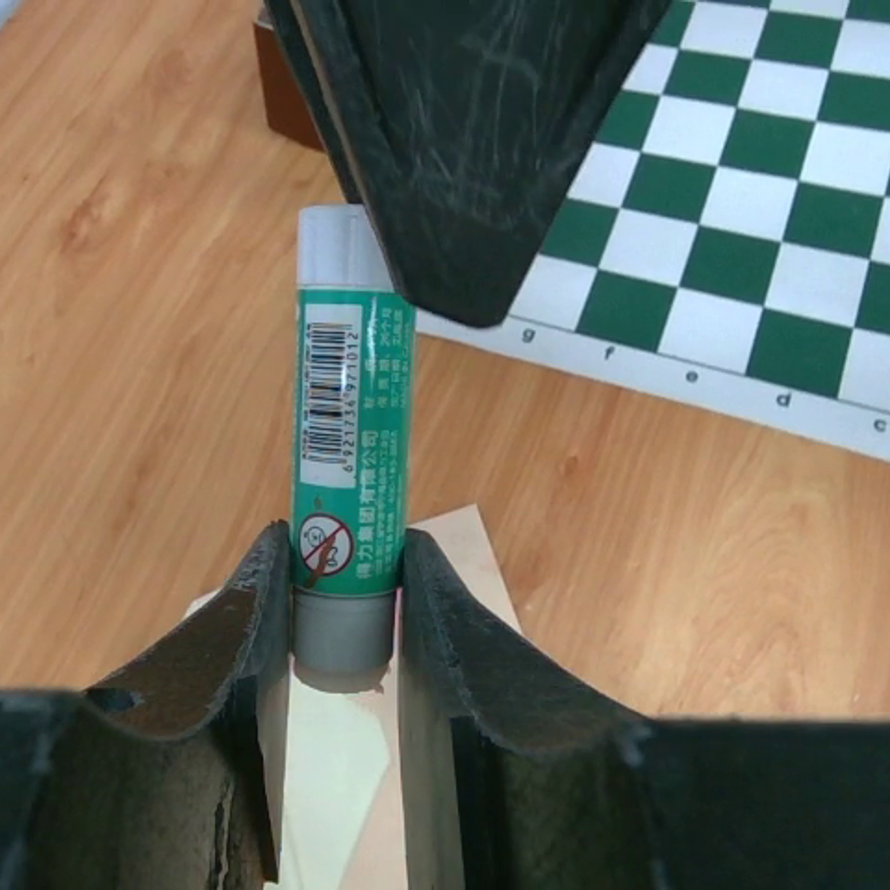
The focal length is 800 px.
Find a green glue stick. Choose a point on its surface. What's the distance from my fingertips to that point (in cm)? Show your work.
Where the fingertips would meet: pixel (349, 547), depth ≈ 14.9 cm
Green glue stick: pixel (356, 316), depth ≈ 12.0 cm
Ahead = object depth − fingertip depth = 12.0 − 14.9 = -2.9 cm
Right of the fingertips ≈ 0.1 cm
Down from the fingertips ≈ -3.8 cm
Total distance = √(ahead² + right² + down²) = √((-2.9)² + 0.1² + (-3.8)²) = 4.8 cm
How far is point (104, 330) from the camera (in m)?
0.41
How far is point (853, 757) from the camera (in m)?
0.03
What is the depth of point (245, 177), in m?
0.44
